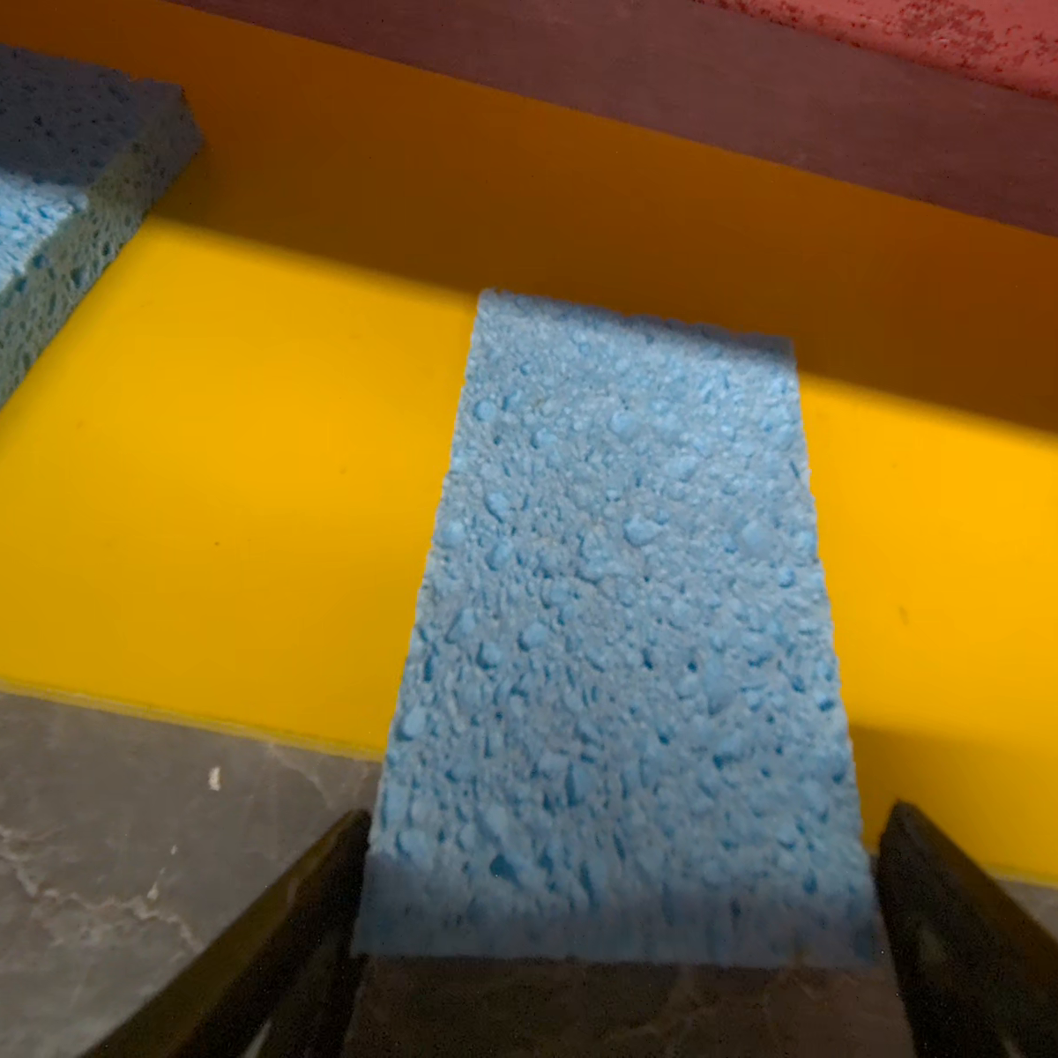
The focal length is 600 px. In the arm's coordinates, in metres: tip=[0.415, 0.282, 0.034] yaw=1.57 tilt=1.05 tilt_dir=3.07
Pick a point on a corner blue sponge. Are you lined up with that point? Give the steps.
Corner blue sponge: pixel (622, 795)
Going straight down, the gripper lands at: (611, 856)
Offset right in the picture ≈ 0.000 m
Offset up in the picture ≈ 0.007 m
Picture right, in the arm's axes = (cos(yaw), sin(yaw)) = (cos(1.57), sin(1.57)) = (0.001, 1.000)
Picture up, in the arm's axes = (-sin(yaw), cos(yaw)) = (-1.000, 0.001)
Move = offset right * picture right + offset up * picture up = 0.000 * (0.001, 1.000) + 0.007 * (-1.000, 0.001) = (-0.007, 0.000) m
Target = tip + move = (0.415, 0.282) + (-0.007, 0.000) = (0.408, 0.282) m
Distance to move = sqrt((-0.007)^2 + 0.000^2) = 0.007 m
Lined up (within 0.02 m)? 0.007 < 0.02, so yes
